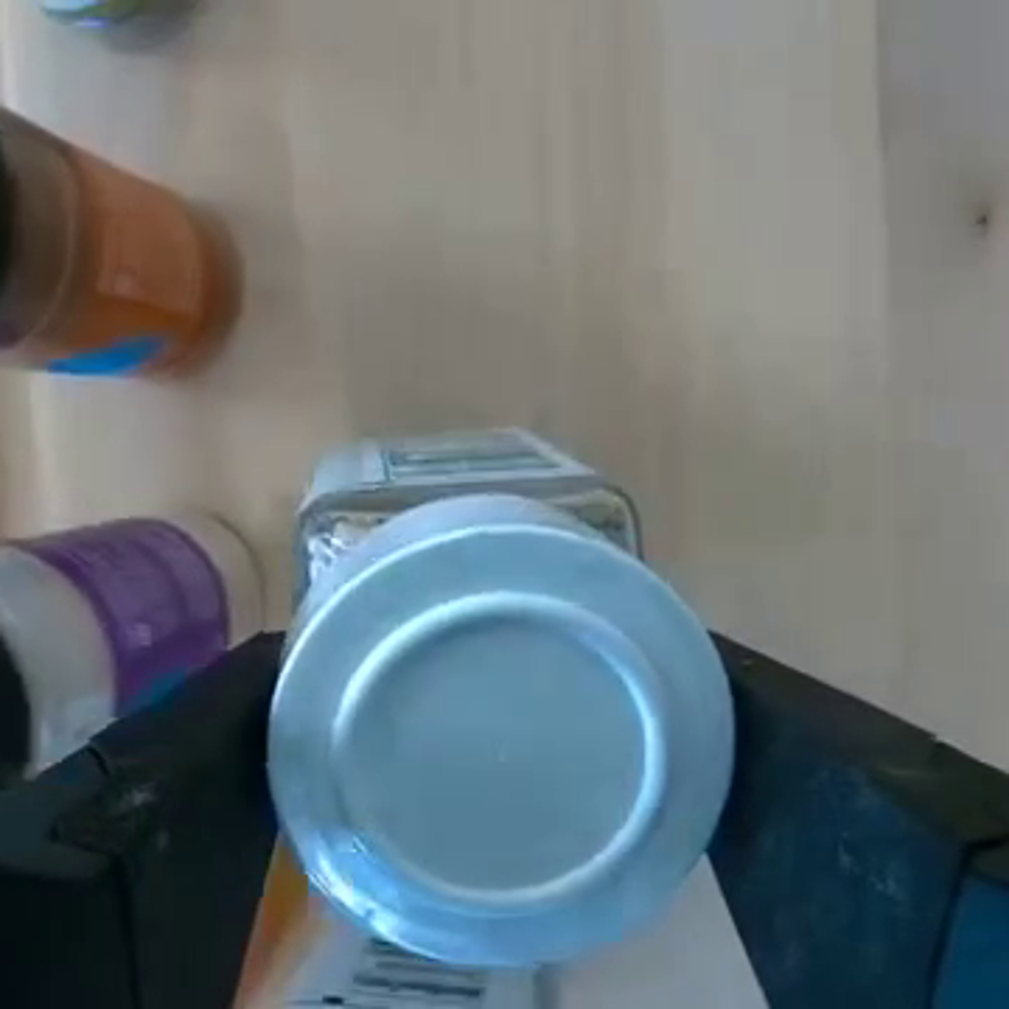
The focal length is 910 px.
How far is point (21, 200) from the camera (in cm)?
14.0
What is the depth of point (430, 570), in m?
0.081
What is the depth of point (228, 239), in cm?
21.6
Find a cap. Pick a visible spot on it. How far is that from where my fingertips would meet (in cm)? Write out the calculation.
Where the fingertips would meet: pixel (488, 670), depth ≈ 11.0 cm
Cap: pixel (500, 732), depth ≈ 8.1 cm
Forward = object depth - fingertip depth = 8.1 - 11.0 = -2.9 cm
Right of the fingertips ≈ -0.1 cm
Down from the fingertips ≈ 0.1 cm
Distance = √(forward² + right² + down²) = √((-2.9)² + (-0.1)² + 0.1²) = 2.9 cm
